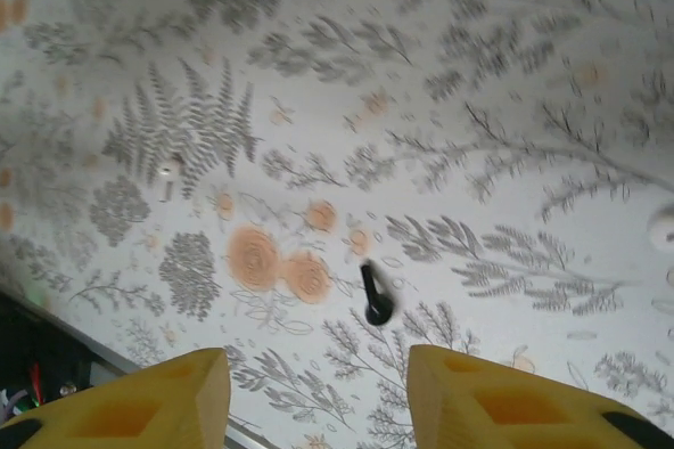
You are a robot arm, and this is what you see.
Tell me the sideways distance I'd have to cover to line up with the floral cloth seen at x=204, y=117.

7.3 centimeters to the left

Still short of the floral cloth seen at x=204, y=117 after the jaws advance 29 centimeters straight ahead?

No

